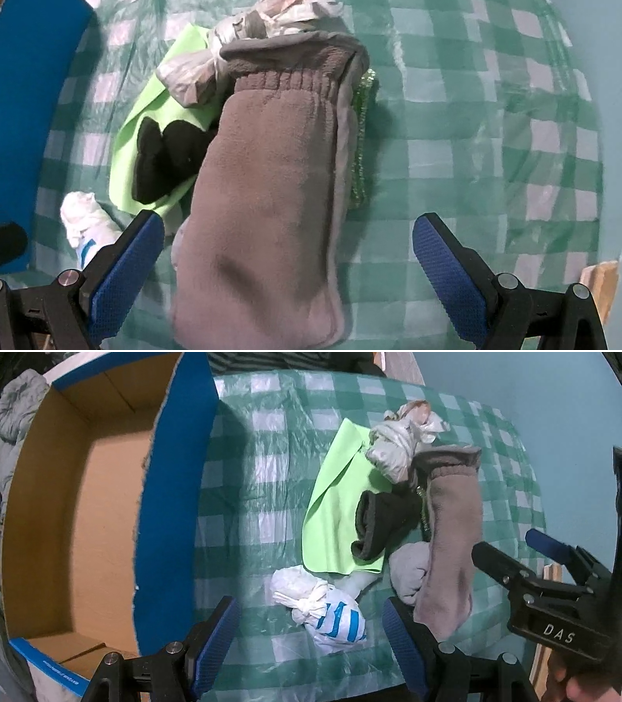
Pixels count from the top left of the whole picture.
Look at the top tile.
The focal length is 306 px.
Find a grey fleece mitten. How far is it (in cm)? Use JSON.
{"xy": [269, 206], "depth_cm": 14.1}
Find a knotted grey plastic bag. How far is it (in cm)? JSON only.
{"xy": [210, 57], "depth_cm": 19.7}
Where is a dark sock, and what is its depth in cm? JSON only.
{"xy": [165, 156], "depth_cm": 18.3}
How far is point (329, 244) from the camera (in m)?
0.169
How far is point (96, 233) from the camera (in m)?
0.176
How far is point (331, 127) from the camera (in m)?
0.158
